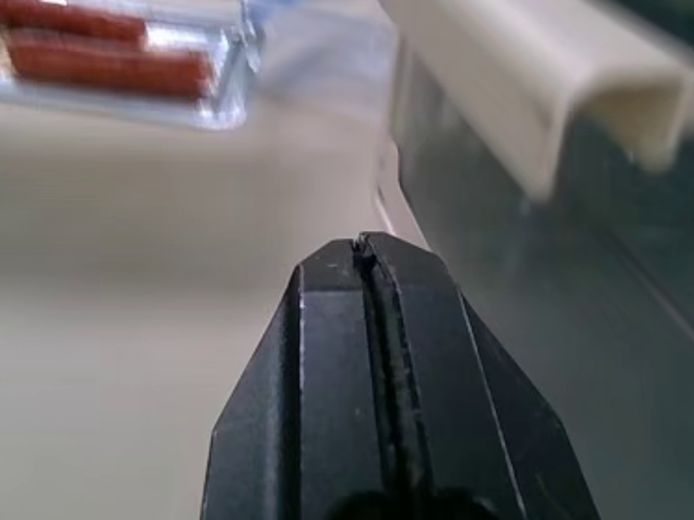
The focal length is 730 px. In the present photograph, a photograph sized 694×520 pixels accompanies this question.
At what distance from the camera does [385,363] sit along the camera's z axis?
70 mm

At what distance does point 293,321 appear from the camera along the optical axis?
73 mm

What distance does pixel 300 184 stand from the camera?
1.365 ft

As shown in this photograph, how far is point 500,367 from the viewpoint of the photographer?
0.070 metres

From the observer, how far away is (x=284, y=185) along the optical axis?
0.414 metres

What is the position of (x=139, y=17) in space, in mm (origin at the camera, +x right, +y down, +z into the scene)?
(-111, -130, 378)

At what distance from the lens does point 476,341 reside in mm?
72

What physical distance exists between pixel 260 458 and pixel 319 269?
0.084ft

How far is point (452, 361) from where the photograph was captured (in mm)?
69

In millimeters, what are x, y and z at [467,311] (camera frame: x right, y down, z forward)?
(12, 5, 75)

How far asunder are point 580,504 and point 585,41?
10.3 centimetres

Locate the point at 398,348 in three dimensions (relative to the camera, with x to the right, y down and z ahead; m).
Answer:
(0.005, 0.008, 0.070)

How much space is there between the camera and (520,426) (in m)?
0.065

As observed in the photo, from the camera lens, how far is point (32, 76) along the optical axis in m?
0.344
